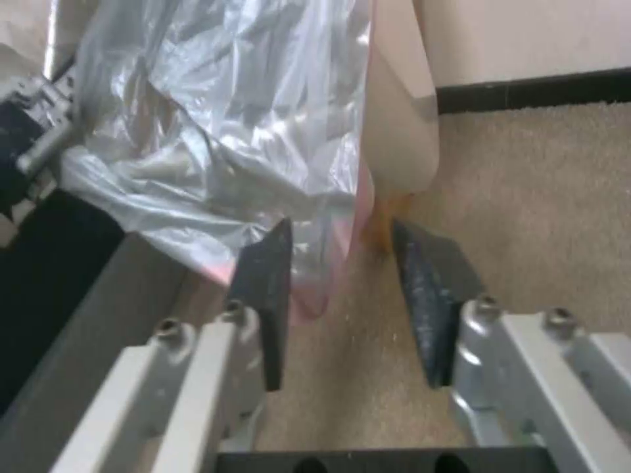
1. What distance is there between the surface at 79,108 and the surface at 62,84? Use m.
around 0.014 m
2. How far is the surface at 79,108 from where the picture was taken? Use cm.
around 20.8 cm
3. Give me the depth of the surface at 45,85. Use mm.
around 201 mm
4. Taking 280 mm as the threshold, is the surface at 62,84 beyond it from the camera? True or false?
false
